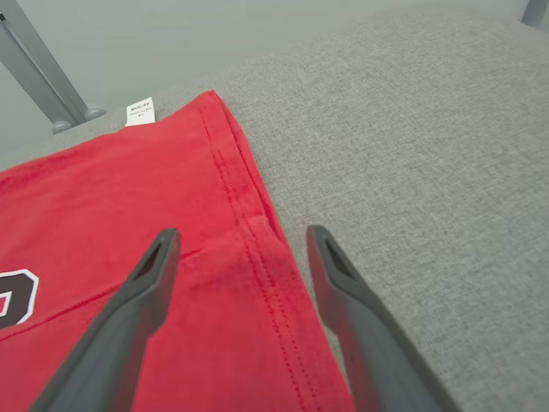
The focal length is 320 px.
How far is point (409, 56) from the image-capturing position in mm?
271

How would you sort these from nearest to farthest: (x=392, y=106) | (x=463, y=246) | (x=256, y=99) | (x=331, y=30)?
1. (x=463, y=246)
2. (x=392, y=106)
3. (x=256, y=99)
4. (x=331, y=30)

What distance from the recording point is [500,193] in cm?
17.9

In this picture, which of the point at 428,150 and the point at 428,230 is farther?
the point at 428,150

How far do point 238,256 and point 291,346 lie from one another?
49mm

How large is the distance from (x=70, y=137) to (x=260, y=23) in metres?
0.40

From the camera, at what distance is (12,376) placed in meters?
0.14

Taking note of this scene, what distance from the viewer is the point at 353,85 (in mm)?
254

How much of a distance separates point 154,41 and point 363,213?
0.50 meters

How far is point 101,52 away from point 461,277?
57.5 cm

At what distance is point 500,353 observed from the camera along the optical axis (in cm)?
13.4

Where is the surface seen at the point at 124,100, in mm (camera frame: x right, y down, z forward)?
(-277, -196, 564)

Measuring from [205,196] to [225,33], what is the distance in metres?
0.46

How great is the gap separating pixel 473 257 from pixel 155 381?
0.507 ft

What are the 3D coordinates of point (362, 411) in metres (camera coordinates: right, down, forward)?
(0.018, 0.042, 0.068)

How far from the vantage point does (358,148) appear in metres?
0.21

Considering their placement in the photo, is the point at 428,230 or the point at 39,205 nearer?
the point at 428,230

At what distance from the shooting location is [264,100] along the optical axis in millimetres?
260

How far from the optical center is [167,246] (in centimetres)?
9.2

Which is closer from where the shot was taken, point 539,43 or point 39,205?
point 39,205

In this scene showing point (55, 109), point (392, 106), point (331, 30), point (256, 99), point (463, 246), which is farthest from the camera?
point (55, 109)

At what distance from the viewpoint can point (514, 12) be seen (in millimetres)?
712

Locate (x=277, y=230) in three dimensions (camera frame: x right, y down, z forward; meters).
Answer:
(0.001, 0.013, 0.172)
